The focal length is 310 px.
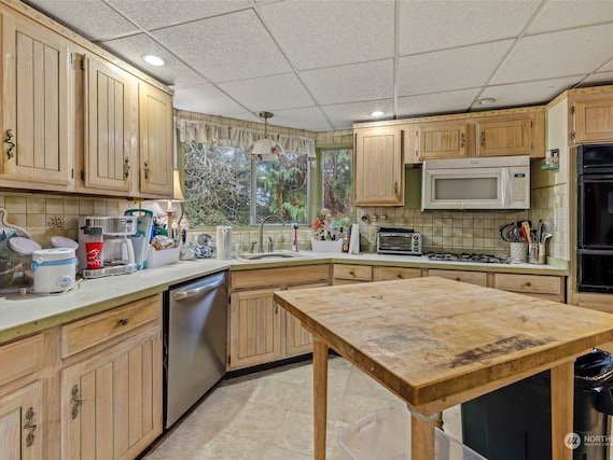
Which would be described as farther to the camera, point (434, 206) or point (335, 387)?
point (434, 206)

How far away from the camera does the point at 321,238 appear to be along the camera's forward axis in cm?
333

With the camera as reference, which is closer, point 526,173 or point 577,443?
point 577,443

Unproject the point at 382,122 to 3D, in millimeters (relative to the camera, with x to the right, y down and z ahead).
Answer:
(742, -1052, 3067)

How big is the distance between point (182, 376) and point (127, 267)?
2.47ft

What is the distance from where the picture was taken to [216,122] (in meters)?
2.98

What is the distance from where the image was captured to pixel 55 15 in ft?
4.95

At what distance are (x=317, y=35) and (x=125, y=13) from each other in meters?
0.96

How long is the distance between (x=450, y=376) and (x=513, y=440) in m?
1.05

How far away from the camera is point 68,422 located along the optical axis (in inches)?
46.9

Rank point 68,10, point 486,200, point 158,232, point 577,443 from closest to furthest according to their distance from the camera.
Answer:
point 577,443 → point 68,10 → point 158,232 → point 486,200

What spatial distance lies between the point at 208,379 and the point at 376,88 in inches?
96.0

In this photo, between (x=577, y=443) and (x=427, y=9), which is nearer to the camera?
(x=577, y=443)

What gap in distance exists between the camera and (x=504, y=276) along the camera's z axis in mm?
2481

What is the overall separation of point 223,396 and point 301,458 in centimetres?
80

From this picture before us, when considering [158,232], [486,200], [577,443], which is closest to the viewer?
[577,443]

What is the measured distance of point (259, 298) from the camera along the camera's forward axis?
2501 mm

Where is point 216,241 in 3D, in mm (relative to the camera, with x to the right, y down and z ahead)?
(-831, 108, 2836)

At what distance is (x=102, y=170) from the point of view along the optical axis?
1.76 metres

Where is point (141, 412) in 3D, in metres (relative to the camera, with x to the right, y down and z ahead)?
(-0.84, 0.92, 1.57)

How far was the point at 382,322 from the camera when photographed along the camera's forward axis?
3.35 ft

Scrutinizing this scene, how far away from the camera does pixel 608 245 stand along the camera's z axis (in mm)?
2234

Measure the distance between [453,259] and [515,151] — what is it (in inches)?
41.7
